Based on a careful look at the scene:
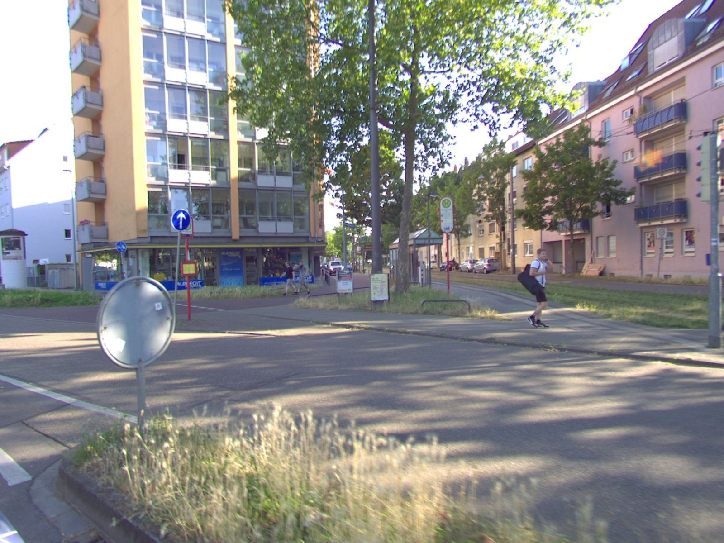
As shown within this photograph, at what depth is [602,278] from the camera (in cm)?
2957

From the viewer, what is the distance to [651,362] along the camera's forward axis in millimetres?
6842

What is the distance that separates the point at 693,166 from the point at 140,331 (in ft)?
96.8

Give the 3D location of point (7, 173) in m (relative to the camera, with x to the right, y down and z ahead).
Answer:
(-38.04, -10.25, 45.69)

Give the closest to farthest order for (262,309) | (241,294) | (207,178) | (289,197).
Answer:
(262,309) < (241,294) < (207,178) < (289,197)

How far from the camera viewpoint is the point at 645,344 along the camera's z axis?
792 cm

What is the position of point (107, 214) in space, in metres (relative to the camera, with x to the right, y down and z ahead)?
(-16.12, -3.52, 27.52)

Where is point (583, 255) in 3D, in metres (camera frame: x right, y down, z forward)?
(20.76, -1.49, 44.34)

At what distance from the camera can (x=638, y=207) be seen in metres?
30.0

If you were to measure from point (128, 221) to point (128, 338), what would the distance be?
18021 millimetres

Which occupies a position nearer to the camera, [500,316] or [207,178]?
[500,316]

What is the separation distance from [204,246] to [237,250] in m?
2.68

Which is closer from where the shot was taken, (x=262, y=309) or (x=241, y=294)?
(x=262, y=309)

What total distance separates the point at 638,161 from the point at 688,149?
361cm

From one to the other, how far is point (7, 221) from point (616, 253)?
5803 centimetres

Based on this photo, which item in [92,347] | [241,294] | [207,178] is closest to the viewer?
[92,347]

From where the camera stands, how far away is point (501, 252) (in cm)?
4615

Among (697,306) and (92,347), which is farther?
(697,306)

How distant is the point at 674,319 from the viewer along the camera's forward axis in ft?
35.3

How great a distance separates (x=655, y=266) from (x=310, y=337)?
27.9 m

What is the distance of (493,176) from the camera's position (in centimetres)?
5442

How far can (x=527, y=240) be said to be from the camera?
46.4 meters

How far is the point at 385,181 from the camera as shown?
35.7 meters
